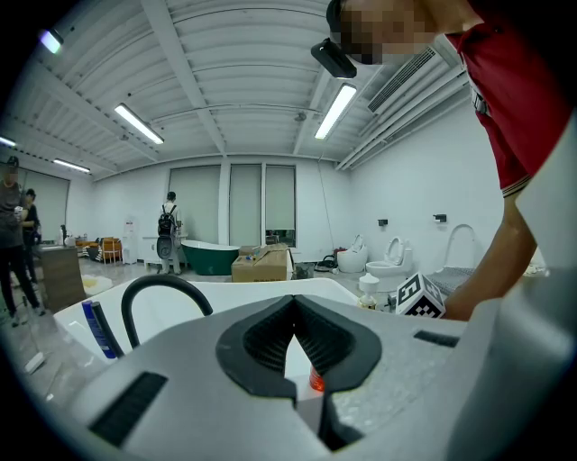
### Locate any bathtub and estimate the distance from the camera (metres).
(225, 297), 0.71m

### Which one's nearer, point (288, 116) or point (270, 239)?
point (288, 116)

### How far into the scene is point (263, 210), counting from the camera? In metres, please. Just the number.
3.25

